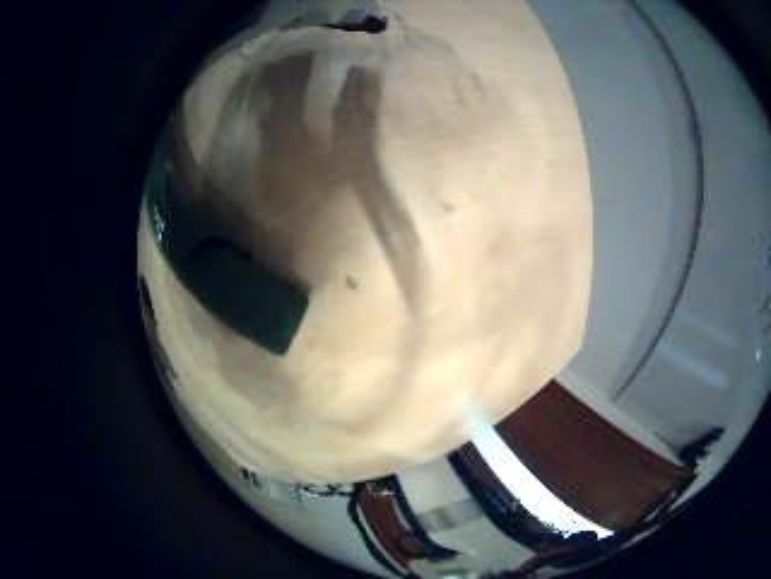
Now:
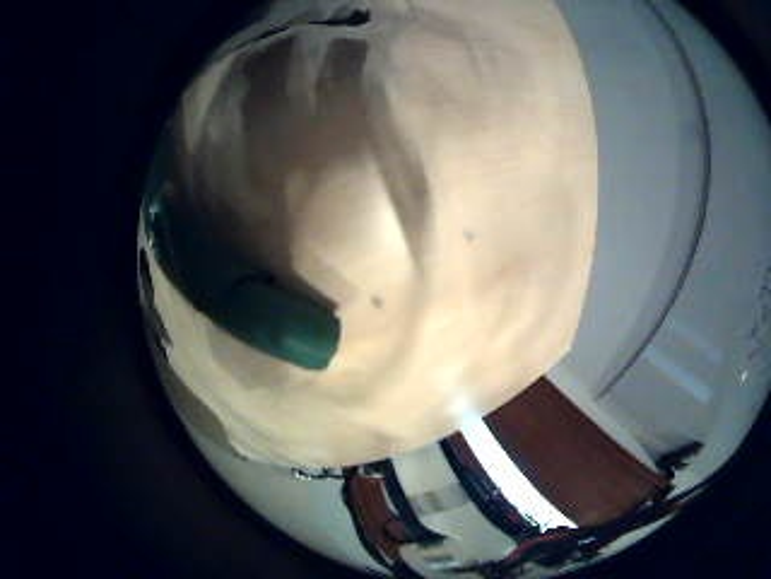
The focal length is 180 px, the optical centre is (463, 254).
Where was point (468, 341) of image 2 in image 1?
[463, 335]
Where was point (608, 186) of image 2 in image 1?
[604, 180]
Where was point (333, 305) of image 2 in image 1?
[307, 286]
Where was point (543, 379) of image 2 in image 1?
[554, 383]
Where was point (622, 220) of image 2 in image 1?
[622, 212]
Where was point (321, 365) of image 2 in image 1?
[284, 346]
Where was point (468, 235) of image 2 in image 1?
[450, 208]
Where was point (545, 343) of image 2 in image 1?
[552, 340]
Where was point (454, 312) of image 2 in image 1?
[442, 298]
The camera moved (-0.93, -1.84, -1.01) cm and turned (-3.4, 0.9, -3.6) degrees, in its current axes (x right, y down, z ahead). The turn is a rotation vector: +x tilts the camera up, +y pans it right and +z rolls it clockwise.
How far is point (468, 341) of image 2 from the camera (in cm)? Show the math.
Same point in image 1: (463, 335)
Lens distortion: small
Without the rotation = (463, 335) rotated by (3.4, -0.9, 3.6) degrees = (456, 322)
Parallax in y = 322 − 341 = -19 px
Pixels from centre = 322 − 254 = 68 px
Depth = (focal length × move down − pixels from centre × move ahead) / parallax = (180 × (-1.84) − 68 × (-1.01)) / (-19) = (-331.2 − (-68.68)) / (-19) = -262.52 / (-19) = 13.8 cm
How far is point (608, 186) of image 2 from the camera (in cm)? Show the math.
Same point in image 1: (604, 180)
Lens distortion: too large to triangulate
Depth ≈ 46.6 cm
